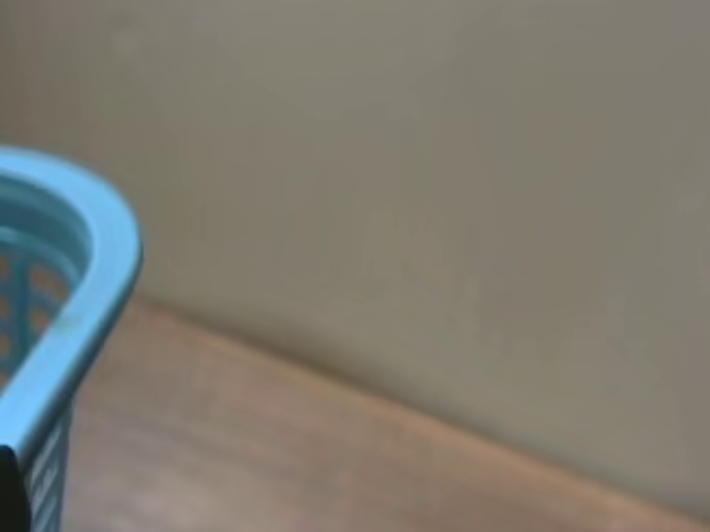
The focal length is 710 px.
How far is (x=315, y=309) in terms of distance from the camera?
0.61 m

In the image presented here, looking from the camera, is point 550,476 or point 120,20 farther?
point 550,476

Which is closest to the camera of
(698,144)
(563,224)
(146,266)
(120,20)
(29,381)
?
(29,381)

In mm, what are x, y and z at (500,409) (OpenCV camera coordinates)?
(123, 120, 592)

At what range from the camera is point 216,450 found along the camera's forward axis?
54.5 centimetres

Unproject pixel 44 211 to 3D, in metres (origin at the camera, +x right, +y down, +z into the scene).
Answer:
(-0.129, -0.023, 0.296)

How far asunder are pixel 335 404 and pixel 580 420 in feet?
0.66

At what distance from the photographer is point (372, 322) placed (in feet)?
1.94

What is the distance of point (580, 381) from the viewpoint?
54.9 centimetres

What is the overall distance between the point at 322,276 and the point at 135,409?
0.18 metres

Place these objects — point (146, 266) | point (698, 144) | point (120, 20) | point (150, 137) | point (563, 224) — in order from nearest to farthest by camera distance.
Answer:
point (698, 144) → point (563, 224) → point (120, 20) → point (150, 137) → point (146, 266)

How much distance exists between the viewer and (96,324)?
0.24 metres

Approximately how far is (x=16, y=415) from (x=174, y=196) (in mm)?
411

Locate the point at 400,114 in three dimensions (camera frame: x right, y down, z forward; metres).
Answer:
(0.032, -0.106, 0.487)

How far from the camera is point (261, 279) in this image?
61.2 centimetres

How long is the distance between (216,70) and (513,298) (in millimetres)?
280

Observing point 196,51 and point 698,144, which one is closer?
point 698,144

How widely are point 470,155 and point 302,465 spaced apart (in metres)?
0.27

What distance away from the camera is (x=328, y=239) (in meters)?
0.56

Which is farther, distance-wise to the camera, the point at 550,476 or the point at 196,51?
the point at 550,476

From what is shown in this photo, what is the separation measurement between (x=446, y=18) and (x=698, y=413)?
347 mm

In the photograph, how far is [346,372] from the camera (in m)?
0.63

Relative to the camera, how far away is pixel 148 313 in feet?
2.14
